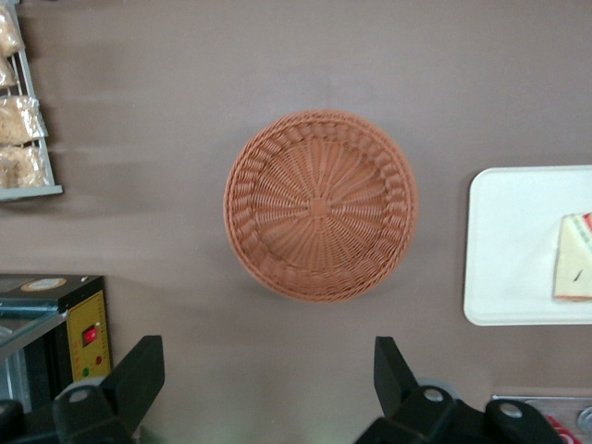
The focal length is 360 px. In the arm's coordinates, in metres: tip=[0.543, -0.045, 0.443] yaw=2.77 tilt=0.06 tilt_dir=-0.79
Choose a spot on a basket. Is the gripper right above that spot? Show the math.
Basket: pixel (321, 191)
Going straight down, the gripper lands at: (304, 221)
Offset right in the picture ≈ 0.029 m
Offset up in the picture ≈ 0.048 m
Picture right, in the arm's axes = (cos(yaw), sin(yaw)) = (cos(2.77), sin(2.77)) = (-0.932, 0.363)
Picture up, in the arm's axes = (-sin(yaw), cos(yaw)) = (-0.363, -0.932)
Move = offset right × picture right + offset up × picture up = 0.029 × (-0.932, 0.363) + 0.048 × (-0.363, -0.932) = (-0.044, -0.034) m
New position = tip + move = (0.543, -0.045) + (-0.044, -0.034) = (0.499, -0.079) m
Distance to move = √((-0.044)² + (-0.034)²) = 0.056 m
Lined up (within 0.02 m)? 0.056 ≥ 0.02, so no
